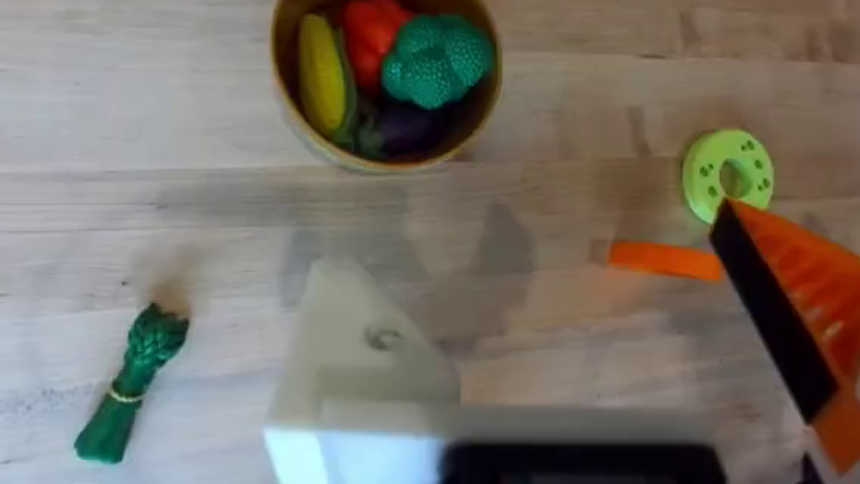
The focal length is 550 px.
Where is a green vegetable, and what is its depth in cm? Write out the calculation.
Location: (438, 62)
Endpoints: (396, 98), (471, 24)
Apparent size = √((471 - 396)² + (98 - 24)²) = 105 px
Real size ≈ 6.8 cm
Distance = focal length · real size / apparent size = 550 · 6.8 / 105 = 35.6 cm
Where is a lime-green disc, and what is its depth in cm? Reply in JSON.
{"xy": [726, 147], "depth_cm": 50.8}
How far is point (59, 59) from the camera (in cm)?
37.7
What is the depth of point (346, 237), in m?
0.415
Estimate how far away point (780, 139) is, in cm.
55.4
